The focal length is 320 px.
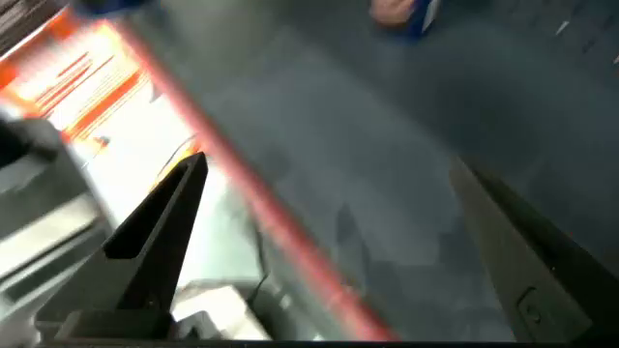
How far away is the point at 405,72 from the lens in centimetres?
32.4

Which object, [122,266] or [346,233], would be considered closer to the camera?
[122,266]

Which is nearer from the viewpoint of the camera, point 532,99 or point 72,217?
point 532,99

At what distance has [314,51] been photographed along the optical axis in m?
0.356

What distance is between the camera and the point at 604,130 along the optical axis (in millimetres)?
267

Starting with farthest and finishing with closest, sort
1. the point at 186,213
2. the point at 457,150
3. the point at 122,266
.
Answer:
1. the point at 457,150
2. the point at 186,213
3. the point at 122,266

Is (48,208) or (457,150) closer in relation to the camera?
(457,150)

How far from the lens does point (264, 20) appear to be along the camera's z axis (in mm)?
391

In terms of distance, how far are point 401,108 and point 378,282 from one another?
0.542 feet

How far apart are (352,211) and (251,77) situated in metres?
0.189

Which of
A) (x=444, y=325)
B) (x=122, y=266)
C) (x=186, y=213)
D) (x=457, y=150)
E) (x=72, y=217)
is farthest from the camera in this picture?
(x=72, y=217)

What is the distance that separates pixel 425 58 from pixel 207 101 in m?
0.238

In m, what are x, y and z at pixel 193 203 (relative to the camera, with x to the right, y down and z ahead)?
(-0.040, 0.010, 0.110)

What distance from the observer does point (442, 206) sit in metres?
0.268

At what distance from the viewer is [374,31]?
0.353 metres

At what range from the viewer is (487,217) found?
0.319ft

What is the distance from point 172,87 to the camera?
14.55 inches

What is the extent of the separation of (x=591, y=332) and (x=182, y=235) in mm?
104

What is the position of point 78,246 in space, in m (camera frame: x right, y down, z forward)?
(-0.300, 0.096, 0.410)

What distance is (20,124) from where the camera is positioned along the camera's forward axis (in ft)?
1.605

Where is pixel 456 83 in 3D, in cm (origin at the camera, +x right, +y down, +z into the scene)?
(14.5, -8.9, 30.9)

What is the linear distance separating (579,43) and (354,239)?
0.281 m

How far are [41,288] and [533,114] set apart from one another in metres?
0.580
